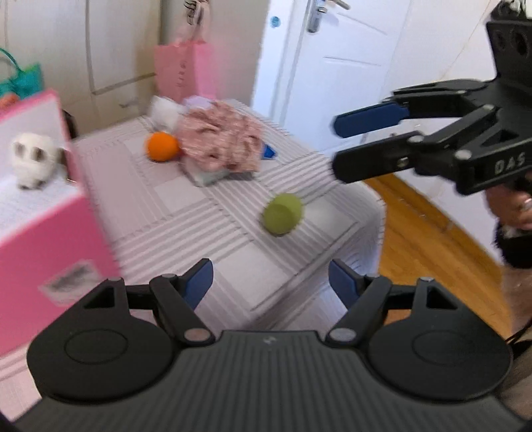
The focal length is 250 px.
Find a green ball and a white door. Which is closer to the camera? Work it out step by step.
Green ball: pixel (282, 214), depth ~ 25.9 cm
White door: pixel (348, 66), depth ~ 90.2 cm
Compare the depths: 25.9 < 90.2
Closer to the camera: green ball
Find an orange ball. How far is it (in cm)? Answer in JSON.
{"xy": [162, 146], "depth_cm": 30.0}
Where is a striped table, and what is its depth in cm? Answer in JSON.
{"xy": [199, 213], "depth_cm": 27.5}
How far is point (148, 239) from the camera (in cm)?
23.5
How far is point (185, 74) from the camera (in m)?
0.748
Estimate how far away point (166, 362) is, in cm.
4.5
